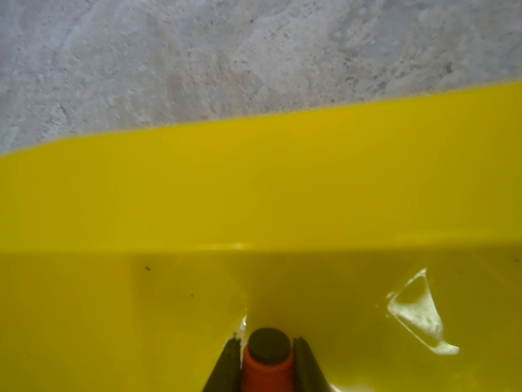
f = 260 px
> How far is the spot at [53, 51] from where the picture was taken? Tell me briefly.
That's 12.8 cm.
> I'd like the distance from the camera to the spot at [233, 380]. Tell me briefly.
Estimated at 7.2 cm.
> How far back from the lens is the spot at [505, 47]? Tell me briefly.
It's 8.5 cm away.
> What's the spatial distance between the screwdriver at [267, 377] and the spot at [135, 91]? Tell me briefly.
~11.9 cm
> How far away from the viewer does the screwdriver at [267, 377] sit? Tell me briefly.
Close to 7.2 cm.
